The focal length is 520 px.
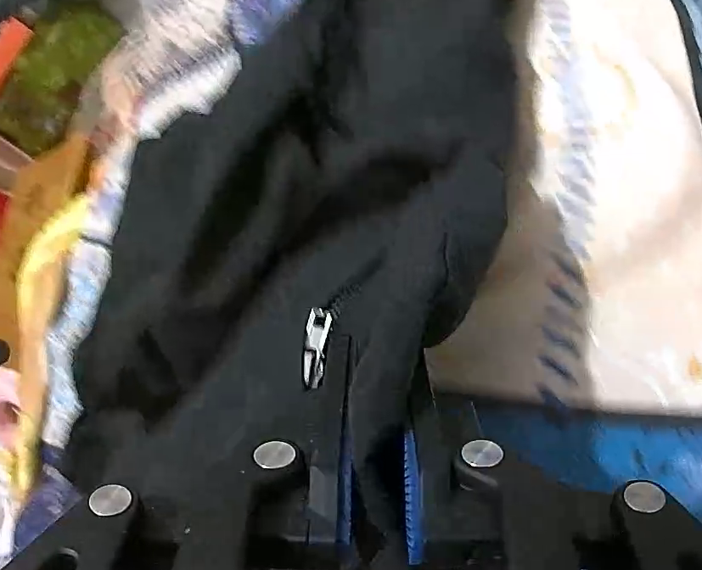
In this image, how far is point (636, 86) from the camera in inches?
7.81

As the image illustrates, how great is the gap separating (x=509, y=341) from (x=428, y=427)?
0.318 feet

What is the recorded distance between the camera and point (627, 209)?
18.3cm

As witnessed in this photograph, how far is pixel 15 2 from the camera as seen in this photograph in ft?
3.997

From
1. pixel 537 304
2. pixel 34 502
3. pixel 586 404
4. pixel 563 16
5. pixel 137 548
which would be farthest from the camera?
pixel 34 502

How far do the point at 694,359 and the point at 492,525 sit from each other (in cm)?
12.4

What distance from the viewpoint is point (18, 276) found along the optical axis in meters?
0.853

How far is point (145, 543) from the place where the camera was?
6.9 cm

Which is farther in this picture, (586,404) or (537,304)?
(537,304)

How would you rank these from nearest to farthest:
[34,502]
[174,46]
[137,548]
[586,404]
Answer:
1. [137,548]
2. [586,404]
3. [34,502]
4. [174,46]

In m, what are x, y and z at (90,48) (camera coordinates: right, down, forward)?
(-0.913, -0.789, 1.514)

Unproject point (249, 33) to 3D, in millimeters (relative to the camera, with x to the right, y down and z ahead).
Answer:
(-119, -285, 542)

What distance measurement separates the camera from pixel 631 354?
0.526 feet

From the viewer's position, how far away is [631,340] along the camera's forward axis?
0.163 metres

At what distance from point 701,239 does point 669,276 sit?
0.073 feet

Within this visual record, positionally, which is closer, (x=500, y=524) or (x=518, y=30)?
(x=500, y=524)

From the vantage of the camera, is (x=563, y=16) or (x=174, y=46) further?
(x=174, y=46)

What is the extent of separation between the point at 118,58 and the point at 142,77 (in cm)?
53.4

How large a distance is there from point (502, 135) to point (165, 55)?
55.9 centimetres

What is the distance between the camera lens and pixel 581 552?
67 mm

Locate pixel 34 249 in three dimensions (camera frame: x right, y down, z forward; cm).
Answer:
(-42.5, -3.6, 61.1)

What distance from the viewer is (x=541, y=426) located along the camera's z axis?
16.3 cm

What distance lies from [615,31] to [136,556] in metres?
0.271
